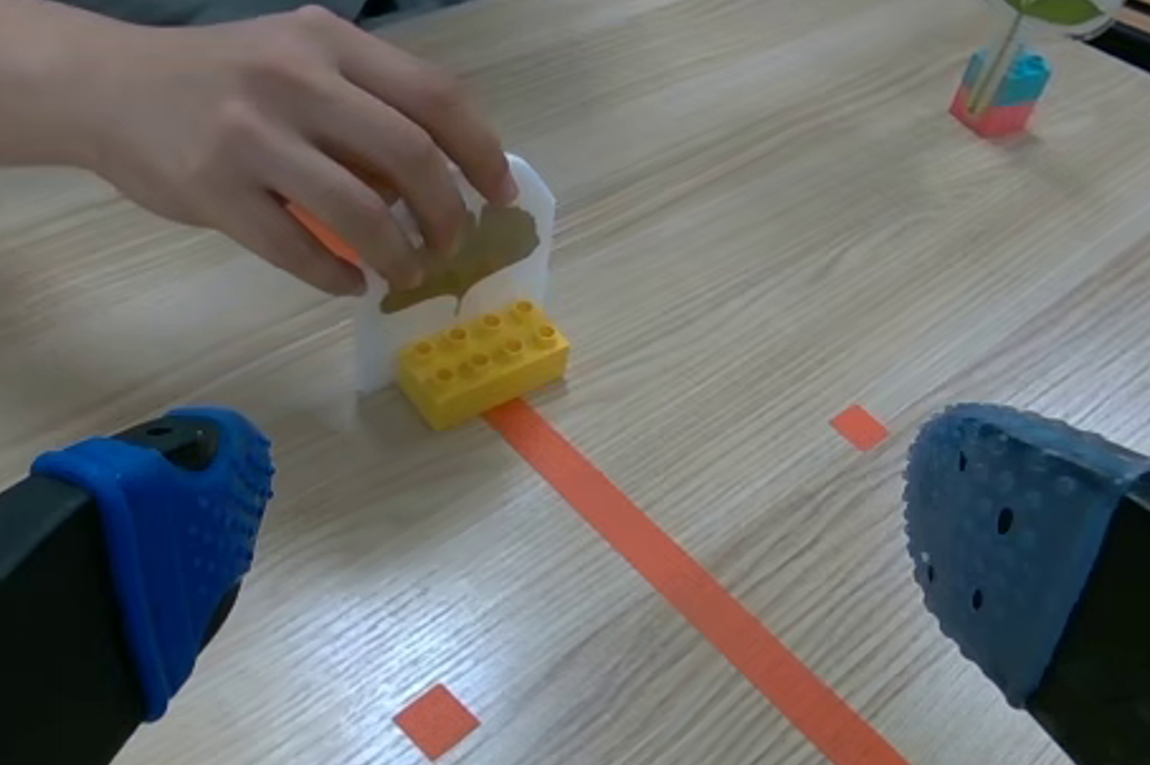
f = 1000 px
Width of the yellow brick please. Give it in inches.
1.4
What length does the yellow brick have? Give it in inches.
2.6
